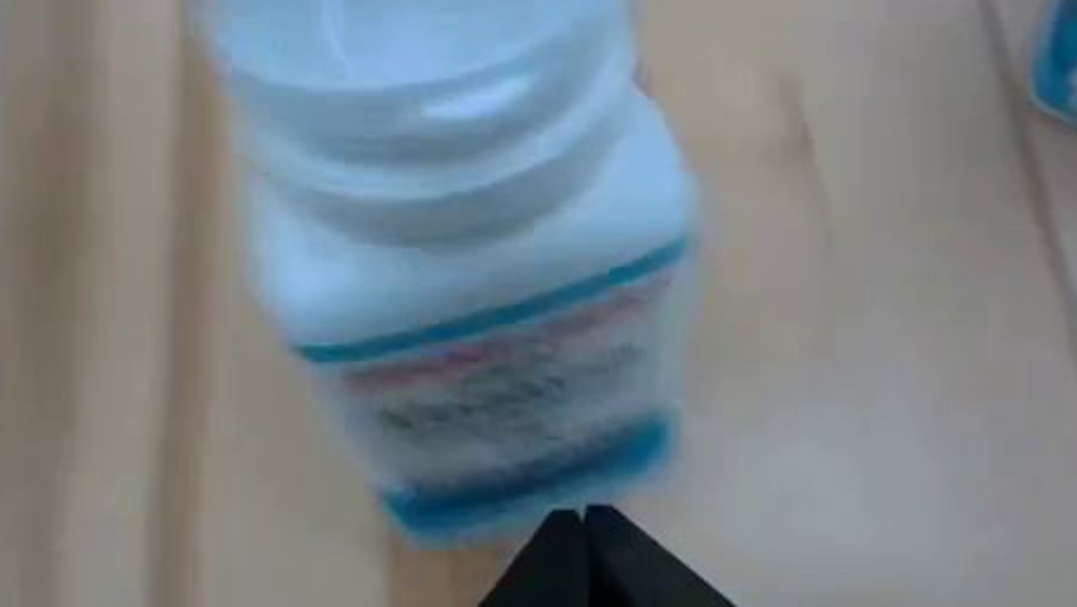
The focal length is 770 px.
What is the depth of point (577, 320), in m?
0.091
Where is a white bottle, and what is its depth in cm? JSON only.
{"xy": [473, 187], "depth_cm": 7.4}
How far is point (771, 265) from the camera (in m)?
0.150
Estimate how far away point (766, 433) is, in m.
0.141
